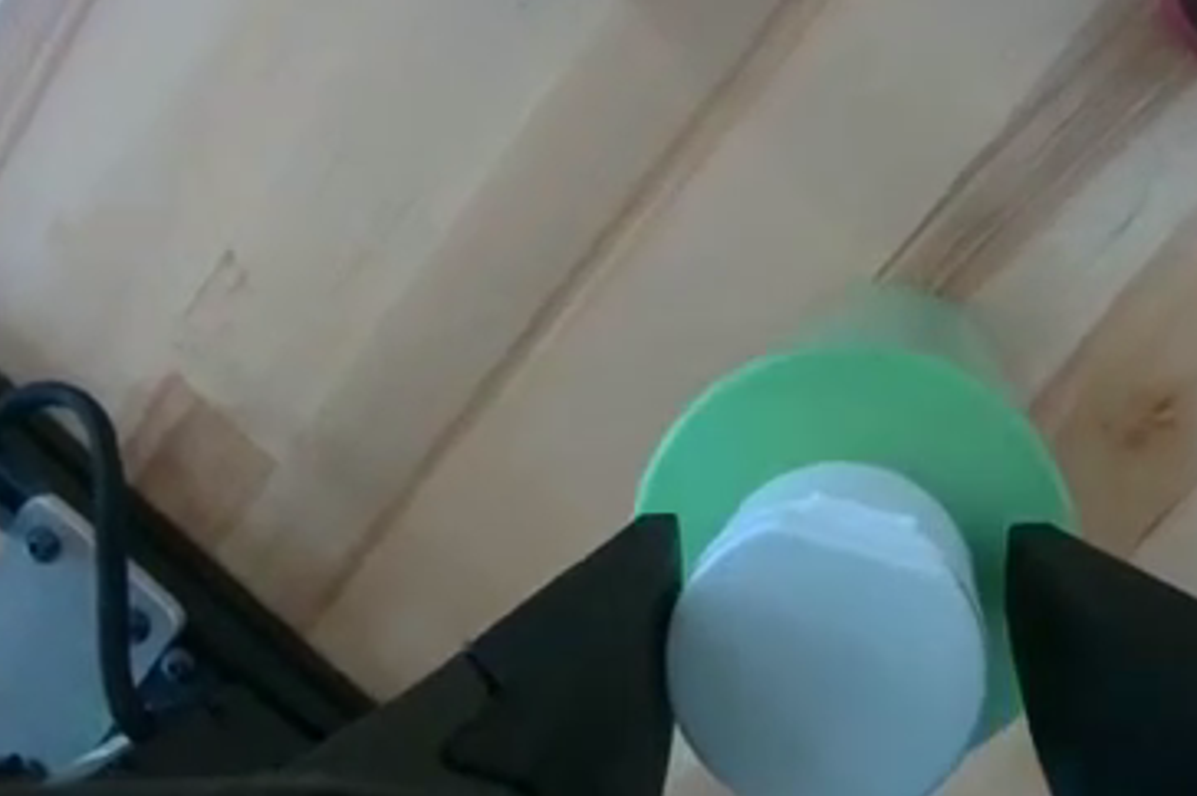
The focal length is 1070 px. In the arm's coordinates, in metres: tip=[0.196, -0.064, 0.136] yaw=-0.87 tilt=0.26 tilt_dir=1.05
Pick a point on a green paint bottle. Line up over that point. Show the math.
Green paint bottle: at (846, 541)
Where the gripper would land: (847, 564)
Error right in the picture ≈ 0.001 m
Error up in the picture ≈ 0.009 m
Picture right, in the arm's axes = (cos(yaw), sin(yaw)) = (cos(-0.87), sin(-0.87)) = (0.645, -0.764)
Picture up, in the arm's axes = (-sin(yaw), cos(yaw)) = (0.764, 0.645)
Move = error right · picture right + error up · picture up = 0.001 · (0.645, -0.764) + 0.009 · (0.764, 0.645) = (0.008, 0.005) m
Goal = tip + move = (0.196, -0.064) + (0.008, 0.005) = (0.204, -0.059) m
Length of the move = √(0.008² + 0.005²) = 0.009 m
Already lined up (within 0.02 m)? 0.009 < 0.02, so yes
